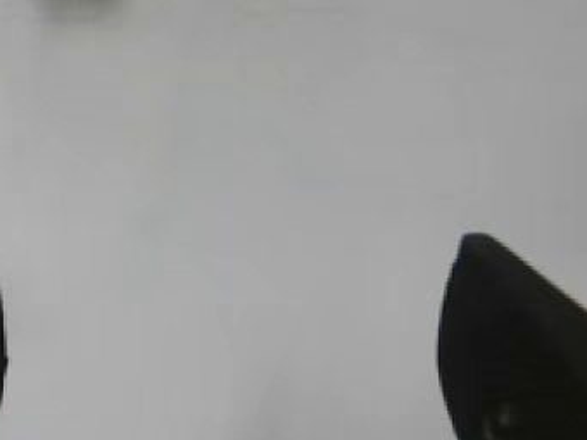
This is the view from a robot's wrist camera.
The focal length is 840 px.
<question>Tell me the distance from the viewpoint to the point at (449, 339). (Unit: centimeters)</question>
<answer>around 12.2 cm</answer>
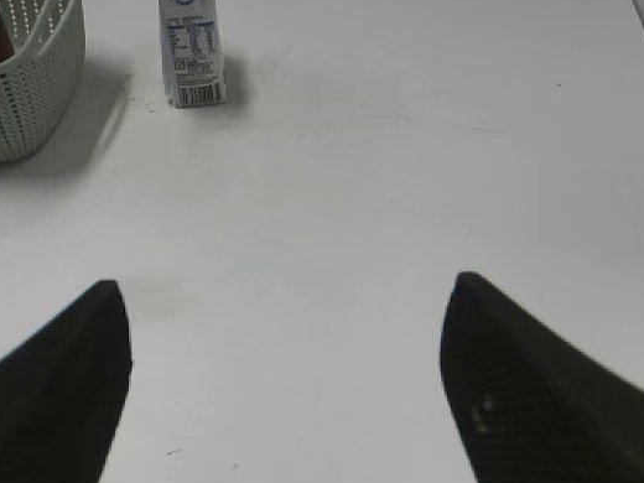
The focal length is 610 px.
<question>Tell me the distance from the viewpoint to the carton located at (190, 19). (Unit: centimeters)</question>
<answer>around 39.1 cm</answer>
